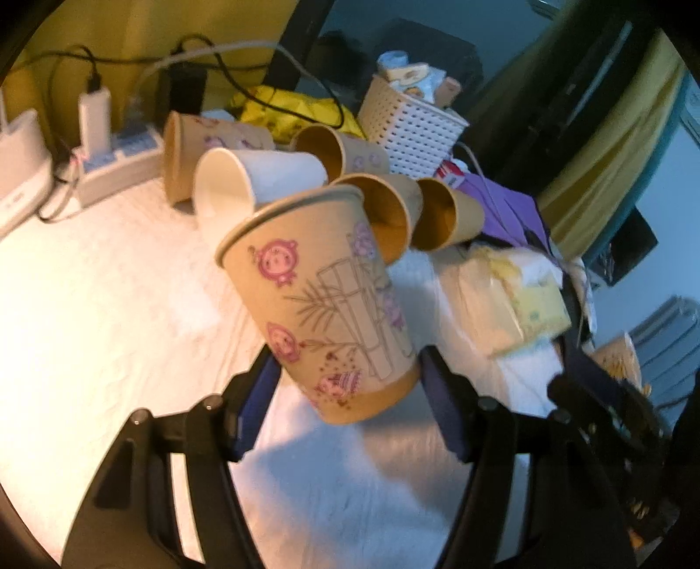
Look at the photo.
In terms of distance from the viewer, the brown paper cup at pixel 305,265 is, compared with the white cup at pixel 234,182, closer.
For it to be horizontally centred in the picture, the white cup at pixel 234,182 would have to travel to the right.
